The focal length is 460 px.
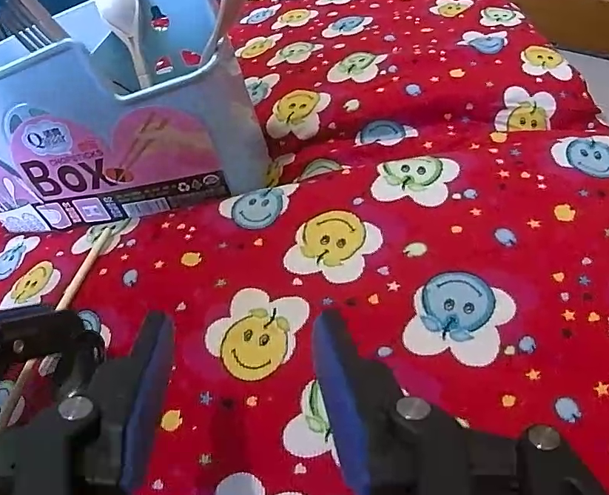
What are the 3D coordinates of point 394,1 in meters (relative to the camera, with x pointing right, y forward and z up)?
(0.082, 0.340, 0.205)

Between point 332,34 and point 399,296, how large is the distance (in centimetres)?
23.6

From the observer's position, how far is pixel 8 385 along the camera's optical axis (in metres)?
0.174

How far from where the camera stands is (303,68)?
11.37 inches

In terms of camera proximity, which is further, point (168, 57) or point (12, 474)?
point (168, 57)

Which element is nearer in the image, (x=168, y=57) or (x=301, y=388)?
(x=301, y=388)

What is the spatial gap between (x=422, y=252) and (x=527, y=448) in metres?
0.106

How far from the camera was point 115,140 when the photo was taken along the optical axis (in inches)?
7.82

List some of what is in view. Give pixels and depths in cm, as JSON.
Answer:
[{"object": "box", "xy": [90, 137], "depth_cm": 19.6}]

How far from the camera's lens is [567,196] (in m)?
0.170

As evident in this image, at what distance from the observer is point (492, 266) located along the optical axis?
160 mm

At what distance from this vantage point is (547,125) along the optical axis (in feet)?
0.750

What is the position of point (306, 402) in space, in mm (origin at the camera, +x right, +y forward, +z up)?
(2, 144, -51)

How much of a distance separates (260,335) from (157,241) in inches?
3.12

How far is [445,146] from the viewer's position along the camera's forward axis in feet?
0.740

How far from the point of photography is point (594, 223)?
0.158 m

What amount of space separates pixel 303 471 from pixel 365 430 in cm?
6.0

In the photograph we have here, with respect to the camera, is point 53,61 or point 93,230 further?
point 93,230
